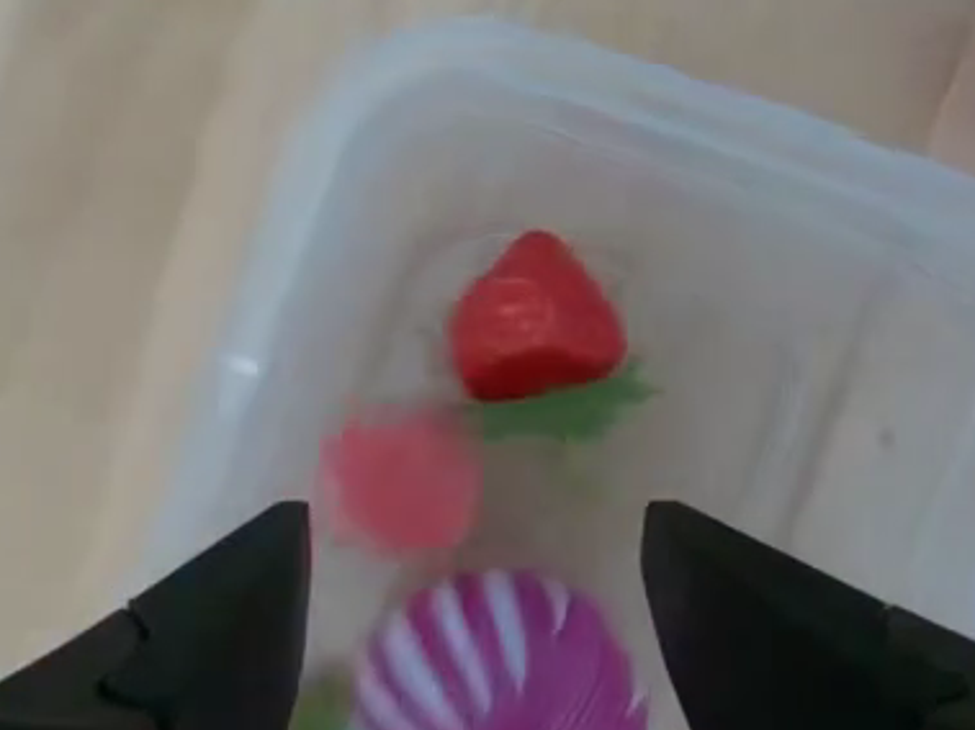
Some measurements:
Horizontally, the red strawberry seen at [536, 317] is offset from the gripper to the right.
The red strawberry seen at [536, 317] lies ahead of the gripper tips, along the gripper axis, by 4 centimeters.
